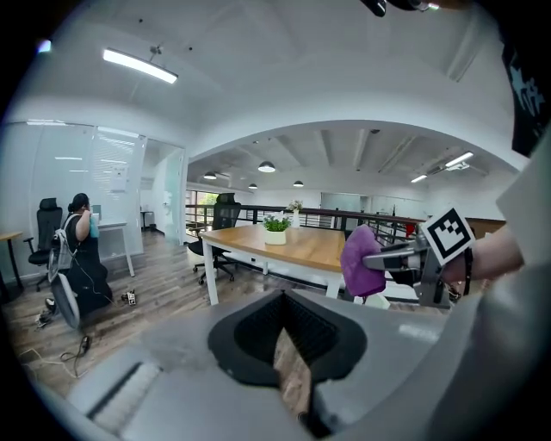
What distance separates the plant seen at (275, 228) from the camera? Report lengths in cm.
The depth is 75.6 centimeters.
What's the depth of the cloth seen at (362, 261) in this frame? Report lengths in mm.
The depth is 236 millimeters.
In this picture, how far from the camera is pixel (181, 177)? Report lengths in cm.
About 261.9 centimeters from the camera.
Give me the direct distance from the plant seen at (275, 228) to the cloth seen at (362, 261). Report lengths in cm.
About 55.5 centimeters.
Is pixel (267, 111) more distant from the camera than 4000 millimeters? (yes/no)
No.
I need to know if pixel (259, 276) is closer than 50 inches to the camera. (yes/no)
No.
